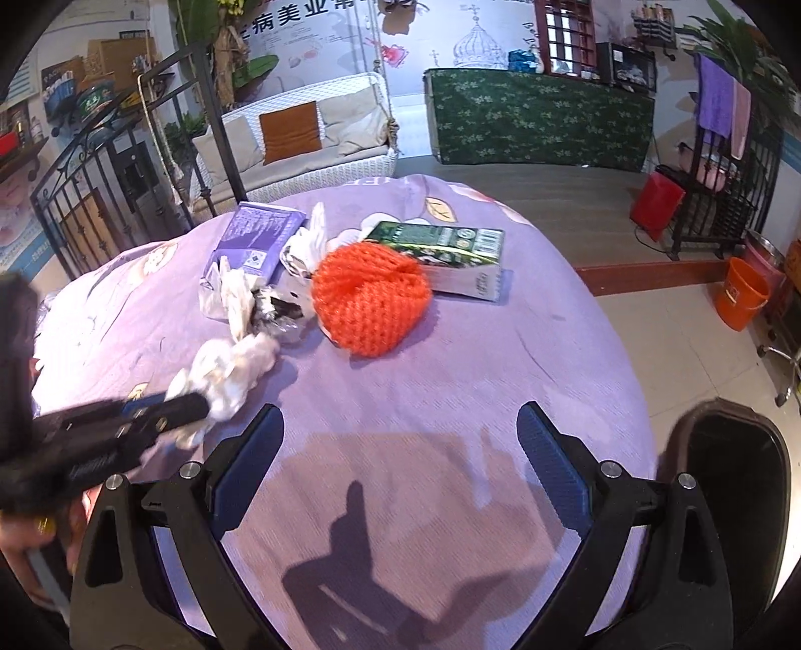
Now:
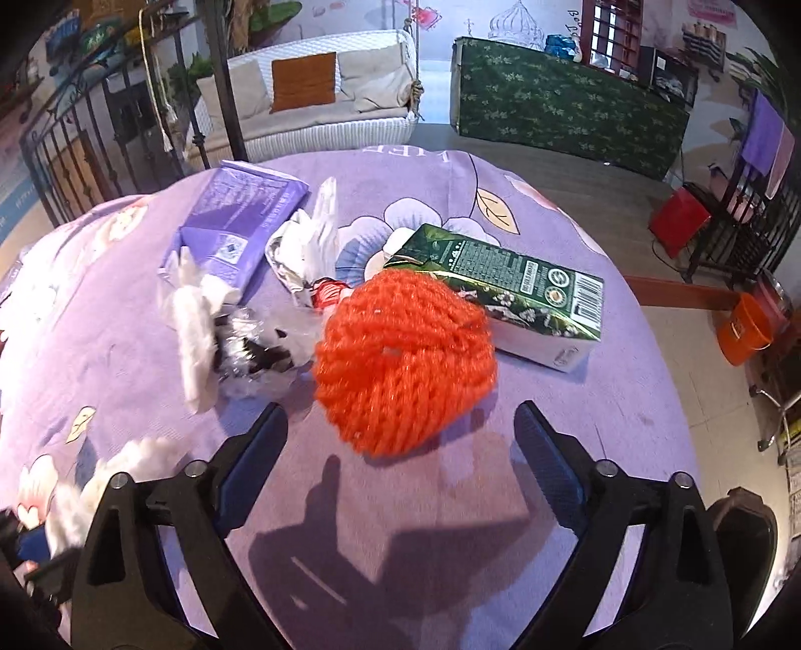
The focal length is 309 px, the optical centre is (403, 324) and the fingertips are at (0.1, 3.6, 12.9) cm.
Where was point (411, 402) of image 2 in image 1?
[371, 309]
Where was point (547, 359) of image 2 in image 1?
[473, 291]
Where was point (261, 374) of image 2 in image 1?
[282, 320]
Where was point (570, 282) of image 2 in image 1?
[475, 234]
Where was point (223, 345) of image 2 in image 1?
[257, 303]
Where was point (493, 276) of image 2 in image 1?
[421, 240]
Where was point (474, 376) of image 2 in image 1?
[410, 293]
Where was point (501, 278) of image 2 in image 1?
[426, 240]
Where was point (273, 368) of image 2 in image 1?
[289, 315]
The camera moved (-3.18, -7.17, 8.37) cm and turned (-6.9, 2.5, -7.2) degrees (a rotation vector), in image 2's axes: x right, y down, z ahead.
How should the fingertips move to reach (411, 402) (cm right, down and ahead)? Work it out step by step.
Same point in image 1: (371, 309)
Lens distortion: small
Without the rotation = (371, 309) rotated by (6.9, -2.5, 7.2) degrees = (361, 266)
Disparity in y = 266 - 402 = -136 px
Pixels from centre = 266 - 324 = -58 px
Depth = (focal length · move down - pixels from centre · move ahead) / disparity = (309 · (-7.17) - (-58) · 8.37) / (-136) = (-2215.53 - (-485.46)) / (-136) = -1730.07 / (-136) = 12.7 cm
Right of the camera = (x - centre x) · depth / focal length = (411 - 403) · 12.7 / 309 = 0.3 cm
Down from the camera = (y - centre y) · depth / focal length = (402 - 324) · 12.7 / 309 = 3.2 cm
Offset = (right, down, depth) - fingertips = (0.3, 3.2, 12.7) - (0.1, 3.6, 12.9) = (0.2, -0.4, -0.2) cm
If I closed now, would that point be between the fingertips? yes
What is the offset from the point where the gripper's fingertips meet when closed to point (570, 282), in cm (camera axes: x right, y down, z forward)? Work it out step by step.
Same point in image 1: (475, 234)
Lens distortion: too large to triangulate
Depth by eye ≈ 15.0 cm
Right of the camera ≈ 9.2 cm
Down from the camera ≈ -2.3 cm
Offset = (right, down, depth) - fingertips = (9.2, -2.3, 15.0) - (0.1, 3.6, 12.9) = (9.1, -5.9, 2.1) cm
If I closed now, would that point be between the fingertips? no
